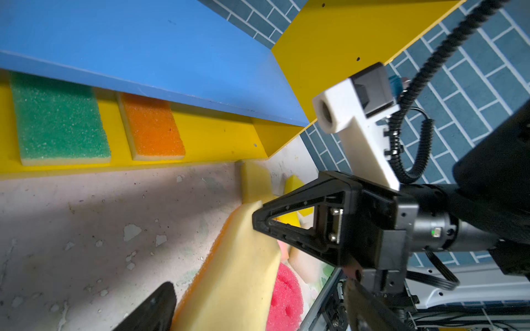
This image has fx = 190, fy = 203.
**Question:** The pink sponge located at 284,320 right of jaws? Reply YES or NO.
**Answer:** YES

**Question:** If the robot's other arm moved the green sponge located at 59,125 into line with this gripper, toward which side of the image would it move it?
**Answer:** right

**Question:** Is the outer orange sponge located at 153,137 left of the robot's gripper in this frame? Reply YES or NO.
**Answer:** YES

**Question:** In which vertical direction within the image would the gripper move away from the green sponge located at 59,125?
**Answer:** down

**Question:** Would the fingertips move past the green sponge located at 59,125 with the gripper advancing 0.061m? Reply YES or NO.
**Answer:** NO

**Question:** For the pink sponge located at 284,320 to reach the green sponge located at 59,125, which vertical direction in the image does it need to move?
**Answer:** up

